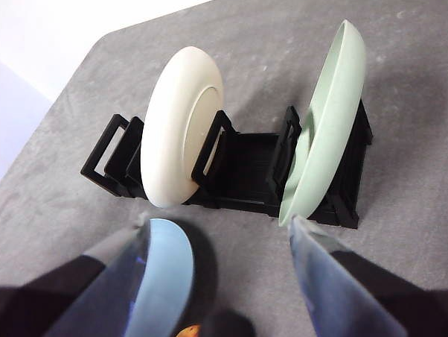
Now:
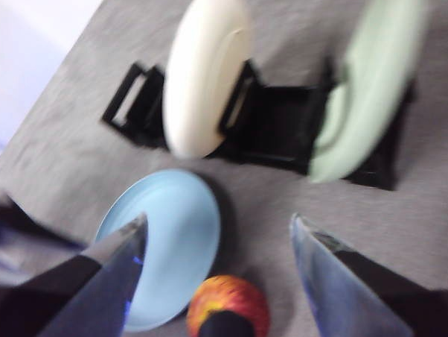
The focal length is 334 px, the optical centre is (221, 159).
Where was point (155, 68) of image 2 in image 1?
[133, 120]
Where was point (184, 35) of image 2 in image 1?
[155, 94]
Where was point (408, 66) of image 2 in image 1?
[349, 118]
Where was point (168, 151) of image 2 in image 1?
[146, 200]
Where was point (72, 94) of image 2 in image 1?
[55, 146]
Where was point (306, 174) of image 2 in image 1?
[276, 216]
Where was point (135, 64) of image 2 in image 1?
[114, 117]
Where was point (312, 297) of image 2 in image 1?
on the gripper
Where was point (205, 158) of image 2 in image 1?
[182, 205]
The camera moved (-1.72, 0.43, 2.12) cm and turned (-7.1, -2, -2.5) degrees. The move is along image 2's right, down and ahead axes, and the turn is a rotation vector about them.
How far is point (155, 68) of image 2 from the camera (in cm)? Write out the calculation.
Match in image 1: (133, 120)
Lens distortion: small
Without the rotation = (133, 120) rotated by (7.1, 2, 2.5) degrees = (146, 74)
Disparity in x = 146 − 155 = -9 px, too small to triangulate
Depth ≈ 51.3 cm
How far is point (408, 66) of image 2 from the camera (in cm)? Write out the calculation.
Match in image 1: (349, 118)
Lens distortion: small
Without the rotation = (349, 118) rotated by (7.1, 2, 2.5) degrees = (368, 80)
Disparity in x = 368 − 408 = -40 px
Pixels from centre = 368 − 221 = 147 px
Depth = (focal length × move right − pixels from centre × move ahead) / disparity = (334 × (-1.72) − 147 × 2.12) / (-40) = (-574.48 − 311.64) / (-40) = -886.12 / (-40) = 22.2 cm
